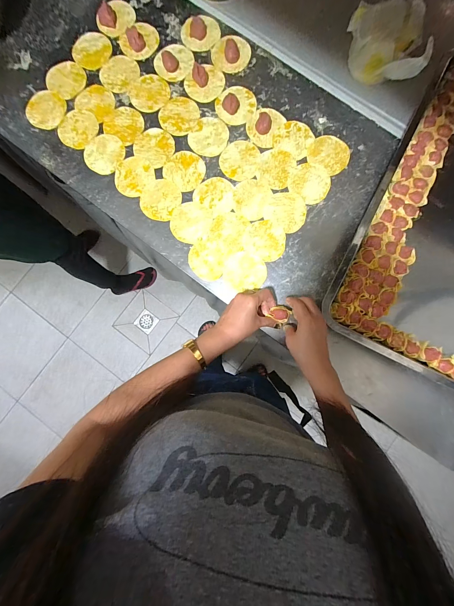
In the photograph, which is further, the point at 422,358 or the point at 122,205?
the point at 122,205

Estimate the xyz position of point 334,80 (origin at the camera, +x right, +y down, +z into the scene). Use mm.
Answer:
(226, -468, 541)

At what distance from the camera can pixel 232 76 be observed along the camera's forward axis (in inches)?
21.26

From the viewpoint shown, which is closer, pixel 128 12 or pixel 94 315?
pixel 128 12

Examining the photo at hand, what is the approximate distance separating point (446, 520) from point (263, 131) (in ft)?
5.82

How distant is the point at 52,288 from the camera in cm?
130.2

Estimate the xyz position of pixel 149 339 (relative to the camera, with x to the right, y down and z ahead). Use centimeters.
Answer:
(-39.4, 18.7, 130.2)

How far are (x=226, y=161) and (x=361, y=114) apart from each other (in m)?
0.30

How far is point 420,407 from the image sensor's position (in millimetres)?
475

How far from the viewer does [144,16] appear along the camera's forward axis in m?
0.55

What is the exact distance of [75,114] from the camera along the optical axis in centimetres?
53.4

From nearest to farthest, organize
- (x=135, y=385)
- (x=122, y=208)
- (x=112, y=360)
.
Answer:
1. (x=135, y=385)
2. (x=122, y=208)
3. (x=112, y=360)

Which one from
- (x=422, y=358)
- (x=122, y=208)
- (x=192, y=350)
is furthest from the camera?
(x=122, y=208)

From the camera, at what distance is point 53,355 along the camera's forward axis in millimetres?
1306

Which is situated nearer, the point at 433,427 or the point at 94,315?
the point at 433,427

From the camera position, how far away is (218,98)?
1.752 ft

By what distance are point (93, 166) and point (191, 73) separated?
0.28 metres

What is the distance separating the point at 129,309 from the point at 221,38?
1076 mm

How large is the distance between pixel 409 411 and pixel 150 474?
0.50 m

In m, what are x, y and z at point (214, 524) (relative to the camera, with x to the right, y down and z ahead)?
(-0.007, 0.124, 0.144)

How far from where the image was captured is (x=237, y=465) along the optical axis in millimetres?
173

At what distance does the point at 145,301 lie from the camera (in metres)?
1.31

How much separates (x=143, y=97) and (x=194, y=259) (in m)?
0.36
